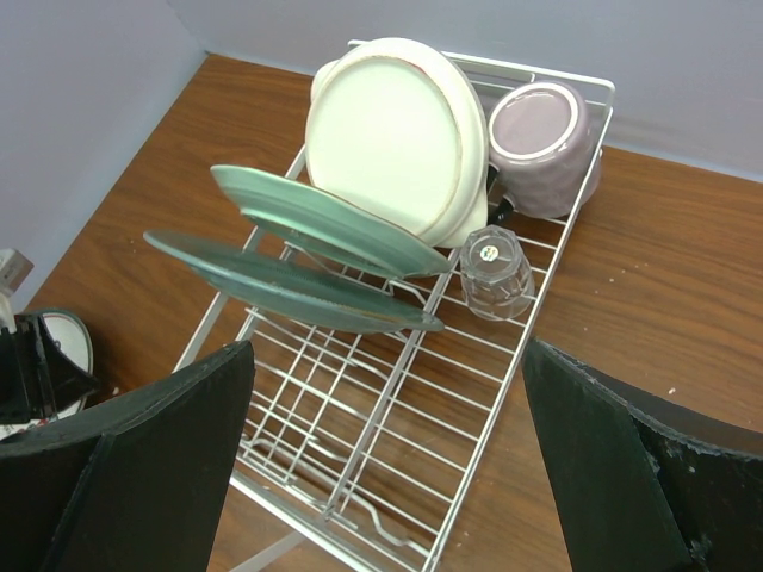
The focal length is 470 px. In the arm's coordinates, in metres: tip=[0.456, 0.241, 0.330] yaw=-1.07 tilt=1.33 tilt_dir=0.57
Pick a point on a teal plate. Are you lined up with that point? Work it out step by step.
Teal plate: pixel (303, 298)
Spot straight below the gripper: (479, 454)
Offset right in the picture ≈ -0.067 m
Offset up in the picture ≈ 0.058 m
Picture right, in the arm's axes = (cos(yaw), sin(yaw)) = (cos(-1.07), sin(-1.07)) = (0.480, -0.877)
Picture up, in the arm's axes = (-sin(yaw), cos(yaw)) = (0.877, 0.480)
Move = offset right * picture right + offset up * picture up = -0.067 * (0.480, -0.877) + 0.058 * (0.877, 0.480) = (0.019, 0.087) m
New position = tip + move = (0.456, 0.241) + (0.019, 0.087) = (0.475, 0.328) m
Length of the move = sqrt(0.019^2 + 0.087^2) = 0.089 m
Lined up (within 0.02 m)? 0.089 >= 0.02, so no
